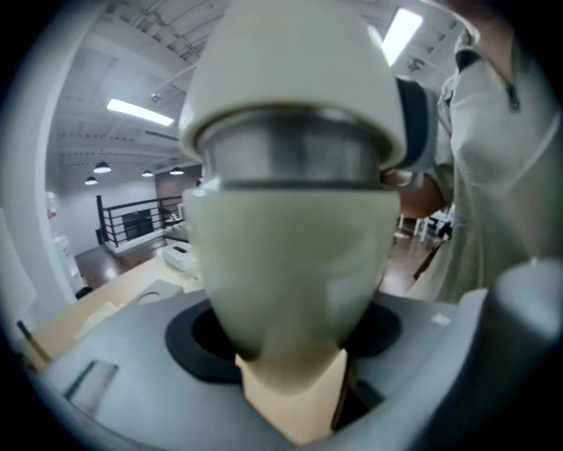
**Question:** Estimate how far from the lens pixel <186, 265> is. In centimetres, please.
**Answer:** 48.1cm.

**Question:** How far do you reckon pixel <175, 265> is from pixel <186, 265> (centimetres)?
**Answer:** 6.7cm.

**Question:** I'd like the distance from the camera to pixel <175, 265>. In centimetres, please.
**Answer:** 48.4cm.

